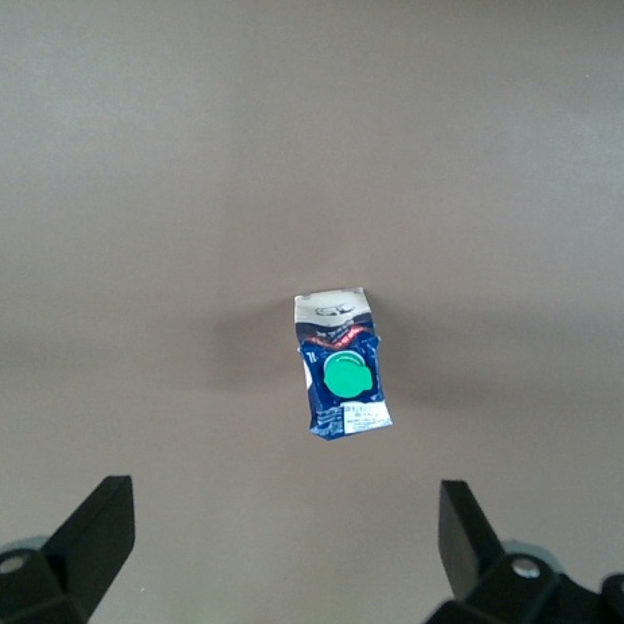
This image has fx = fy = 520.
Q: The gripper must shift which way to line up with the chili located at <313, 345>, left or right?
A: Not visible.
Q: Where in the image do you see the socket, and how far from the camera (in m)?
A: No socket in this image.
Q: How far does the milk sit from the gripper fingertips (m)?
A: Roughly 0.219m.
